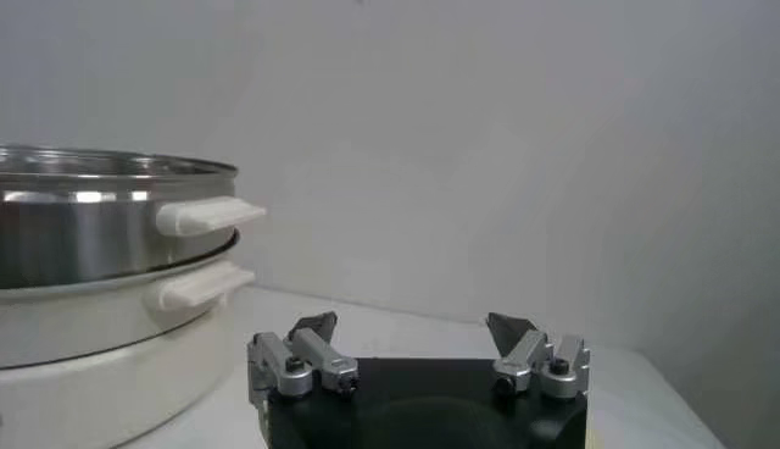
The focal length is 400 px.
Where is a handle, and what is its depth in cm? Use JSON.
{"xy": [188, 219], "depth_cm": 29.5}
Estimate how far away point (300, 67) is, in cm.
61.4
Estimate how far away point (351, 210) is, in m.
0.63
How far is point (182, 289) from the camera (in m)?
0.30
